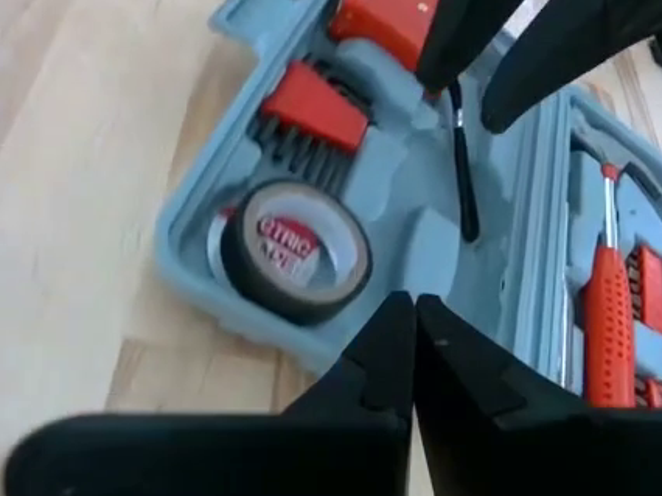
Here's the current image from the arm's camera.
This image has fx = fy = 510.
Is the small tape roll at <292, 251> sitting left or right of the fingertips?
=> Left
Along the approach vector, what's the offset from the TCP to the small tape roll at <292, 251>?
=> ~5.1 centimeters
